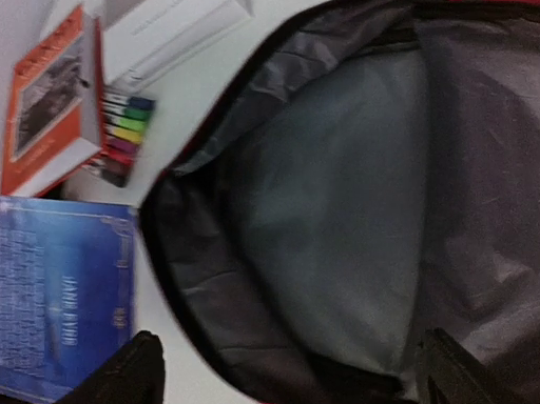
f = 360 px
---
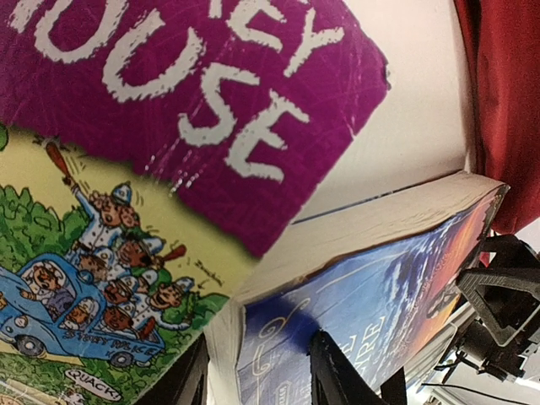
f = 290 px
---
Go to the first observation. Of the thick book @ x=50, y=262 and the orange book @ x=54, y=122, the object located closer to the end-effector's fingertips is the thick book.
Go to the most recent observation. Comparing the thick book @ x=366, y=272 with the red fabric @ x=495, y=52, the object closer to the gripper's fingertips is the thick book.
